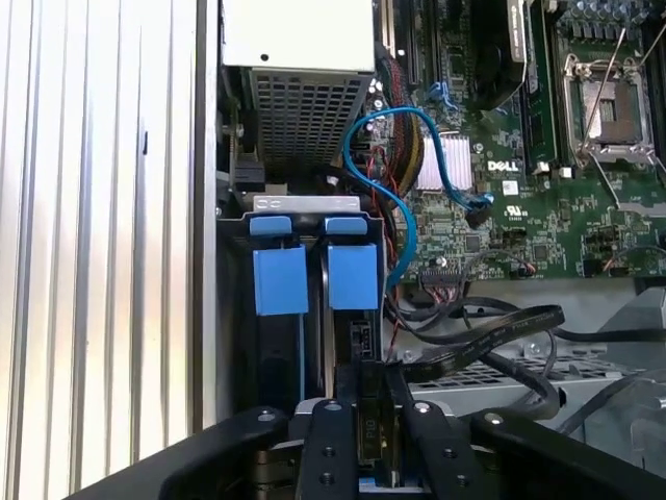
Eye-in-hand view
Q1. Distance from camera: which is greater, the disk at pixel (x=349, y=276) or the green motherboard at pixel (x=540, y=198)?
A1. The farther one is the green motherboard.

